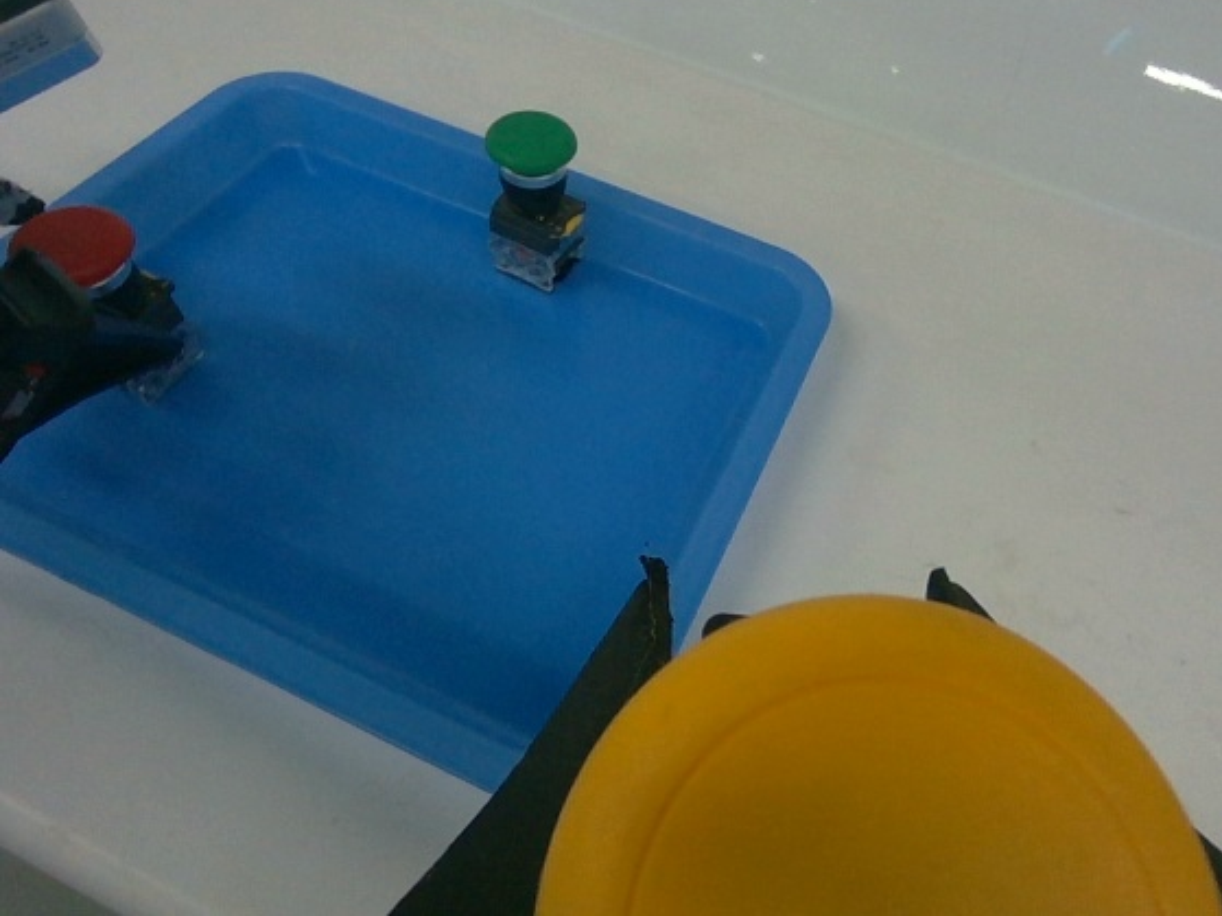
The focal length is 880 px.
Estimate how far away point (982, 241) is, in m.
0.483
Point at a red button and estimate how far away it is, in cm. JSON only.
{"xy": [84, 239], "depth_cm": 30.7}
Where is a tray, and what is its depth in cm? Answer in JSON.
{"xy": [405, 484], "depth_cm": 34.5}
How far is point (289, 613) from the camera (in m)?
0.307
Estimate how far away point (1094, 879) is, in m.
0.063
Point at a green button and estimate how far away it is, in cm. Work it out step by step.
Position in the image: (527, 141)
Edges: (486, 144), (576, 144)
Span in pixels = 576 − 486 = 90 px
Physical span ≈ 3.7 cm
Depth = focal length × physical span / span in pixels = 880 × 3.7 / 90 = 36.2 cm
